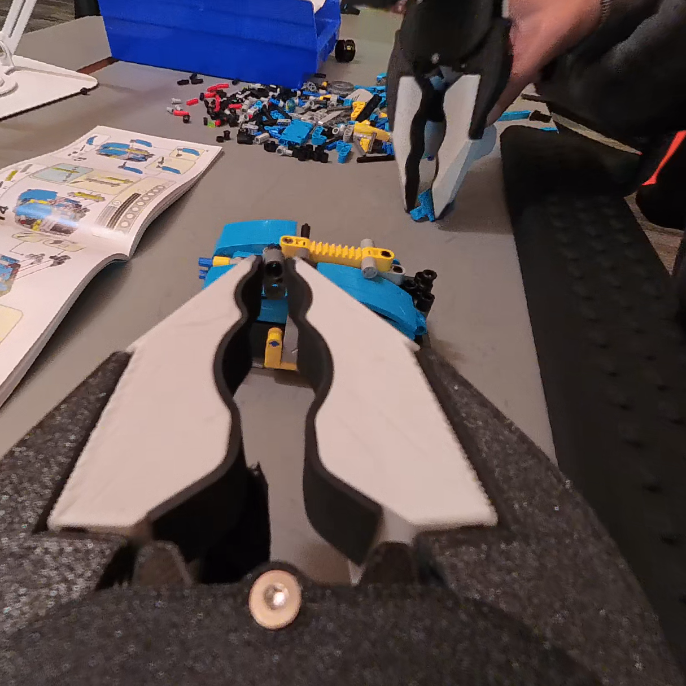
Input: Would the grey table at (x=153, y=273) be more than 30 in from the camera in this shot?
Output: No.
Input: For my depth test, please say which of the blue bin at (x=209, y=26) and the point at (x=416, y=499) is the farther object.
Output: The blue bin at (x=209, y=26).
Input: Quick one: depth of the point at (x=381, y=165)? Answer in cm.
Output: 44.2 cm.
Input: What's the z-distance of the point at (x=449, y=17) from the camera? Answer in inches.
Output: 11.8 in.
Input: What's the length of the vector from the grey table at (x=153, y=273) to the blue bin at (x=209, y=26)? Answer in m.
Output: 0.416 m.
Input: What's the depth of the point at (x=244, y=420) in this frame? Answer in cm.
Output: 21.9 cm.
